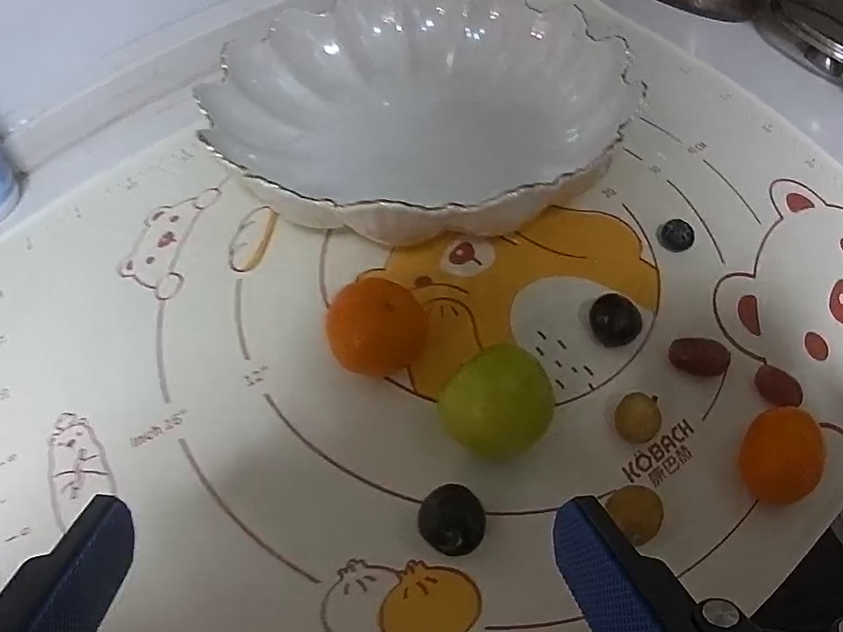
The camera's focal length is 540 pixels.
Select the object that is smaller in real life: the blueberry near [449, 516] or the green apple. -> The blueberry
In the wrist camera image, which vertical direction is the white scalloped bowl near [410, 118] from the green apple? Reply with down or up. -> Up
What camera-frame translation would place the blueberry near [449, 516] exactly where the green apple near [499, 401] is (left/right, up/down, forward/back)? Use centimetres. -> 1.9 cm right; 4.5 cm up; 0.2 cm forward
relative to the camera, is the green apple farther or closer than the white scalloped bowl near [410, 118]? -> Closer
